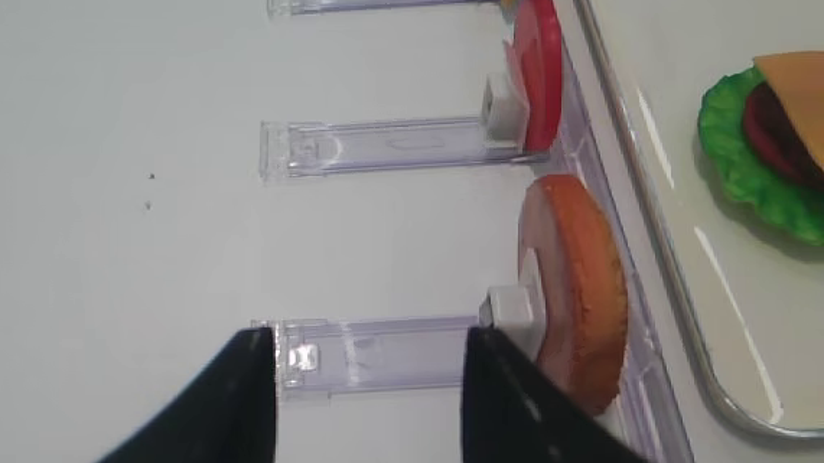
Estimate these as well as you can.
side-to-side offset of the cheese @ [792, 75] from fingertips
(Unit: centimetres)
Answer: Just about 21.5 cm right.
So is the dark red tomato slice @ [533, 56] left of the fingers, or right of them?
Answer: Right, that's it.
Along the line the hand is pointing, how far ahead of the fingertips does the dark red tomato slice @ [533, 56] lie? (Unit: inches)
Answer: Around 9.5 in to go.
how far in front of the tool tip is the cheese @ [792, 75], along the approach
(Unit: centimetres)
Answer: It's 24.7 cm.
